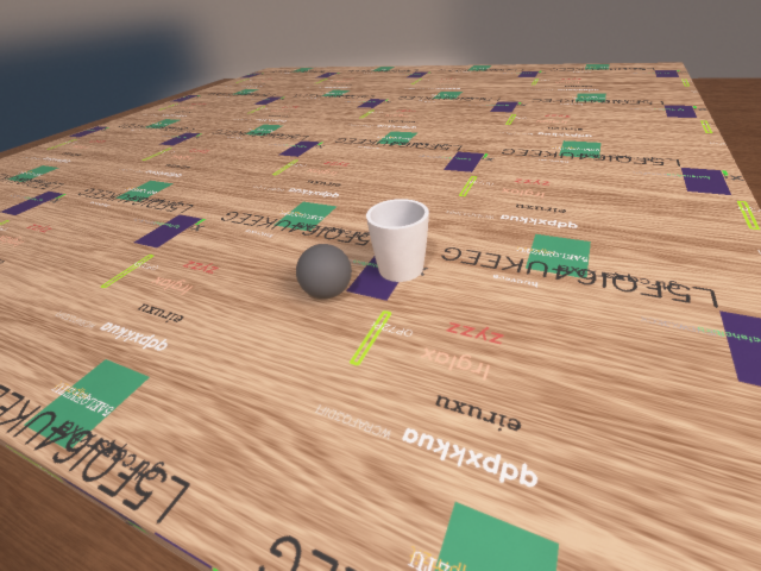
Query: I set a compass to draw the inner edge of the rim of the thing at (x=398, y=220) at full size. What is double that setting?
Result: 4.2 cm
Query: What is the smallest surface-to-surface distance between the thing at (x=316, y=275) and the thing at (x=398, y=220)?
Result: 2.2 cm
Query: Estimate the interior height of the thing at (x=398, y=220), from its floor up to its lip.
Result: 4.4 cm
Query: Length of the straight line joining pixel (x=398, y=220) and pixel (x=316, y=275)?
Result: 9.0 cm
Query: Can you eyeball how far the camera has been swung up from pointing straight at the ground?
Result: 52°
